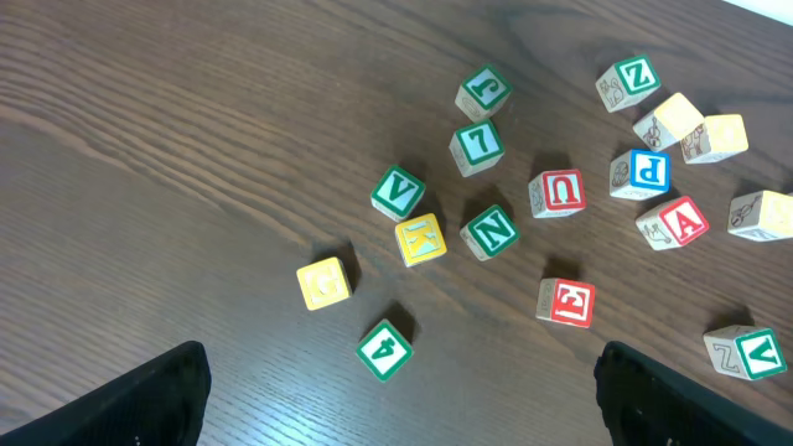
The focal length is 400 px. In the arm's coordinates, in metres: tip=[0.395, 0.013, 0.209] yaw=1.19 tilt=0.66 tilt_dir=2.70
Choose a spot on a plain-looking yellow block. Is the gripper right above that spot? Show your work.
Plain-looking yellow block: pixel (320, 276)
Where the gripper would land: (384, 325)
Error right in the picture ≈ -0.044 m
Error up in the picture ≈ 0.033 m
Picture right, in the arm's axes = (cos(yaw), sin(yaw)) = (cos(1.19), sin(1.19)) = (0.372, 0.928)
Picture up, in the arm's axes = (-sin(yaw), cos(yaw)) = (-0.928, 0.372)
Move = error right × picture right + error up × picture up = -0.044 × (0.372, 0.928) + 0.033 × (-0.928, 0.372) = (-0.047, -0.029) m
New position = tip + move = (0.395, 0.013) + (-0.047, -0.029) = (0.348, -0.016) m
Distance to move = √((-0.047)² + (-0.029)²) = 0.055 m
Lined up (within 0.02 m)? 0.055 ≥ 0.02, so no
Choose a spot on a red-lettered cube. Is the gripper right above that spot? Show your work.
Red-lettered cube: pixel (565, 302)
Where the gripper would land: (384, 325)
Error right in the picture ≈ 0.128 m
Error up in the picture ≈ 0.016 m
Picture right, in the arm's axes = (cos(yaw), sin(yaw)) = (cos(1.19), sin(1.19)) = (0.372, 0.928)
Picture up, in the arm's axes = (-sin(yaw), cos(yaw)) = (-0.928, 0.372)
Move = error right × picture right + error up × picture up = 0.128 × (0.372, 0.928) + 0.016 × (-0.928, 0.372) = (0.033, 0.125) m
New position = tip + move = (0.395, 0.013) + (0.033, 0.125) = (0.428, 0.138) m
Distance to move = √(0.033² + 0.125²) = 0.129 m
Lined up (within 0.02 m)? 0.129 ≥ 0.02, so no
